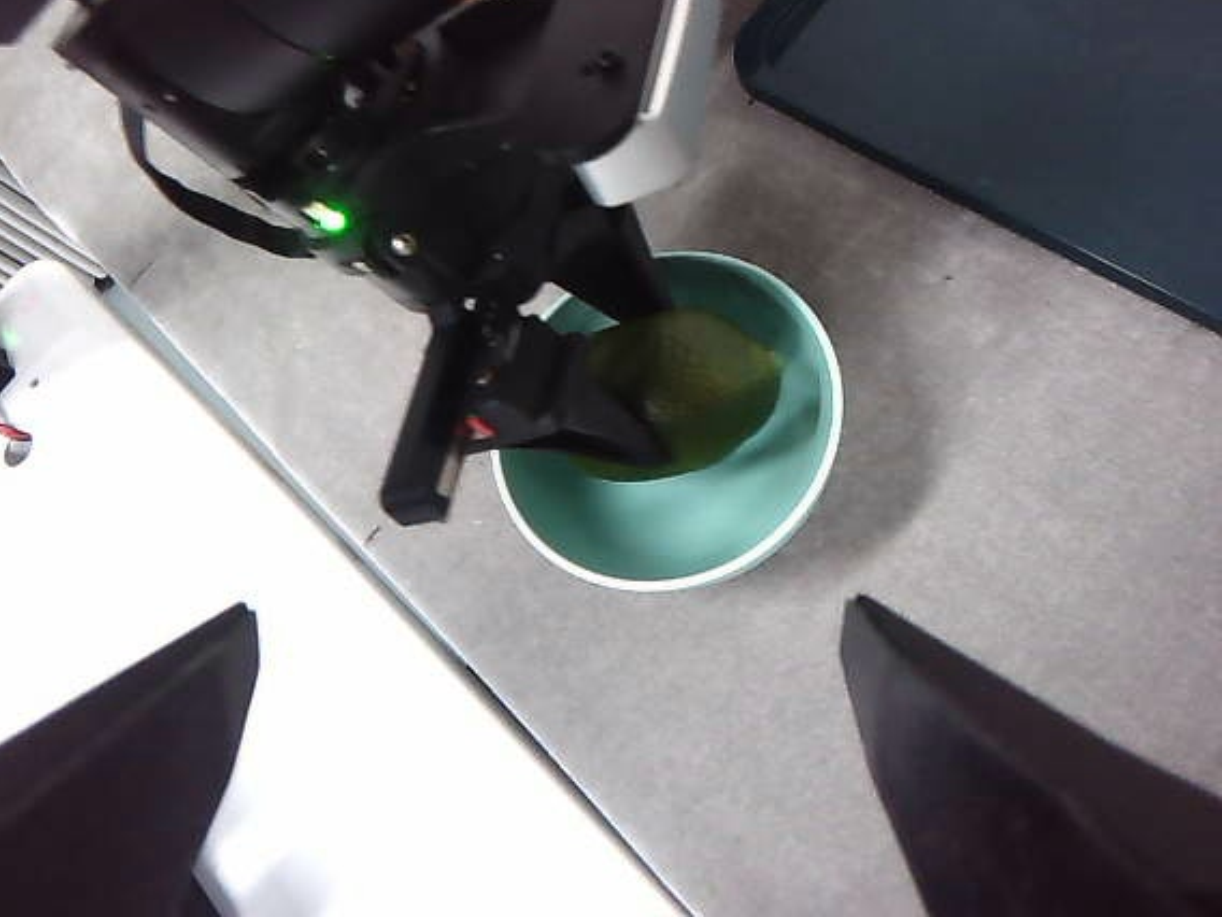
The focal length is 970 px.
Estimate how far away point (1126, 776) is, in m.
0.08
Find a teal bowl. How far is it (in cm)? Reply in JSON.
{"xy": [698, 528], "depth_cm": 34.9}
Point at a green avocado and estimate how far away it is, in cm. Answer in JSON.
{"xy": [685, 369], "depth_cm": 28.9}
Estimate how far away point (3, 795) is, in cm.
7.8
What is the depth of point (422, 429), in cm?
23.1
